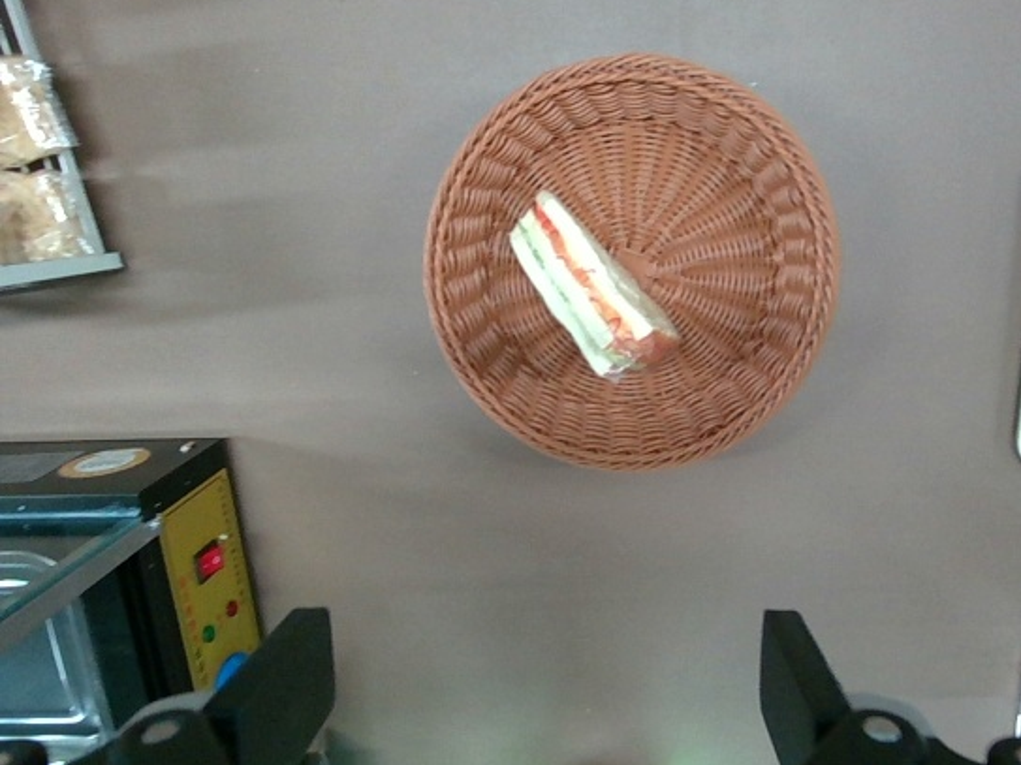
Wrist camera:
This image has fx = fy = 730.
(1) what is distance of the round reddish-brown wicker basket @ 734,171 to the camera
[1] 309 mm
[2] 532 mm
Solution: 2
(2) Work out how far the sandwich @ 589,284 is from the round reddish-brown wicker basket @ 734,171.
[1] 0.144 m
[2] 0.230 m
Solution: 1
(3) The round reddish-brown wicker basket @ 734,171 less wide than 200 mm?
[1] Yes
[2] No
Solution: 2
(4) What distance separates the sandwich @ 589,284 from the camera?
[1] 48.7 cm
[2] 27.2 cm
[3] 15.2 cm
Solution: 1
